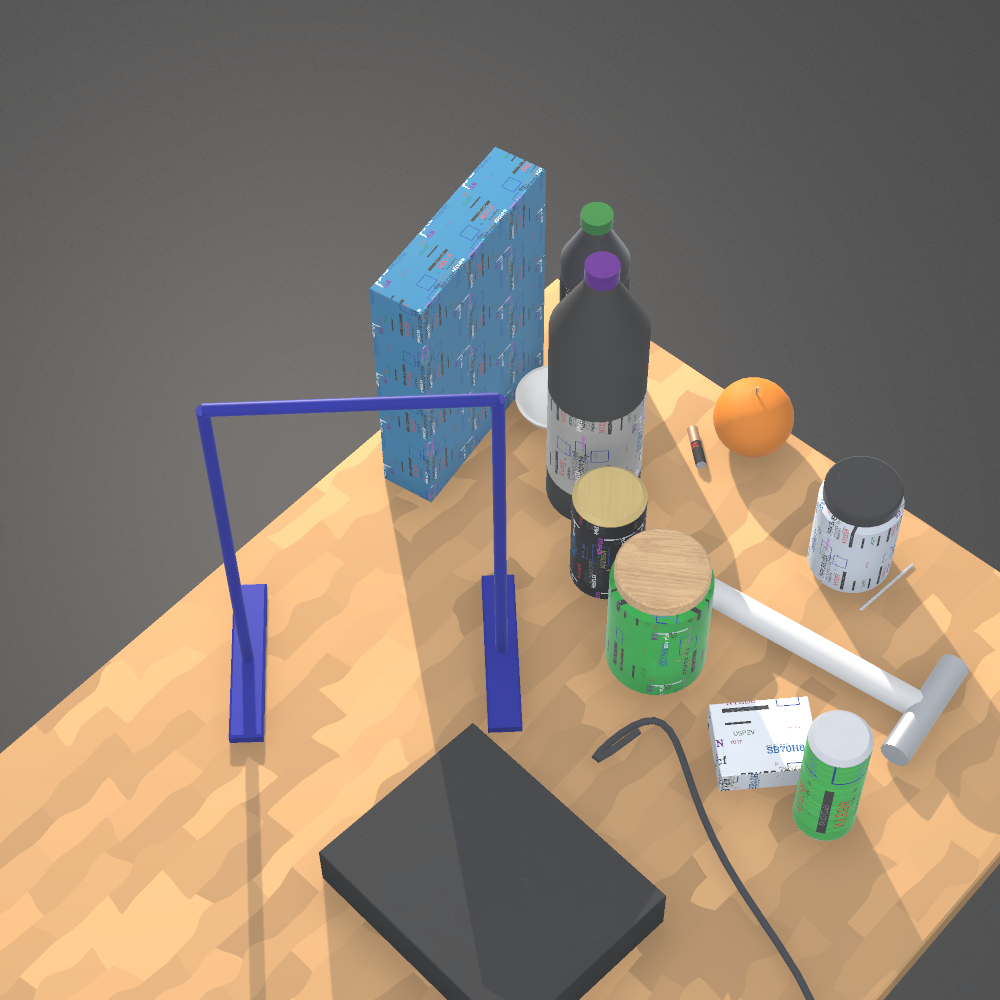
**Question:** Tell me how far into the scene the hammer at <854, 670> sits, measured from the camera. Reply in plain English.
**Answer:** The camera's distance to the hammer at <854, 670> comes out to 198 cm.

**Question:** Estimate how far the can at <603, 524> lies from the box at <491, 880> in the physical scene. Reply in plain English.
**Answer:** The straight-line distance between the box at <491, 880> and the can at <603, 524> is 33 cm.

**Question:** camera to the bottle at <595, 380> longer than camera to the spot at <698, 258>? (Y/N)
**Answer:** N

